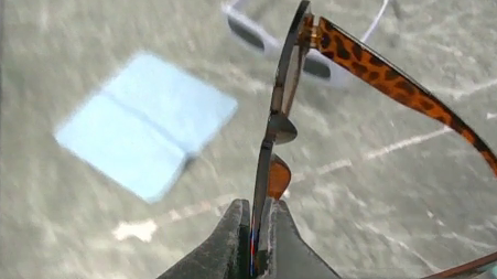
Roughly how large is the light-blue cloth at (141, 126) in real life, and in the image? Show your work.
True span ≈ 13.0 cm
Edge pixels: (103, 172), (186, 74)
Span in the image = √((186 − 103)² + (172 − 74)²) = 128 px
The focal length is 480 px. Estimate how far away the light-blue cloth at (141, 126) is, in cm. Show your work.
Depth = focal length × true span / span in the image = 480 × 13.0 / 128 = 48.8 cm
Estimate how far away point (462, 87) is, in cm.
45.4
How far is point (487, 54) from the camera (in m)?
0.473
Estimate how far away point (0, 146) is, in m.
0.470
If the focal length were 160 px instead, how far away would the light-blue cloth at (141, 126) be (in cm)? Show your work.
Depth = focal length × true span / span in the image = 160 × 13.0 / 128 = 16.2 cm
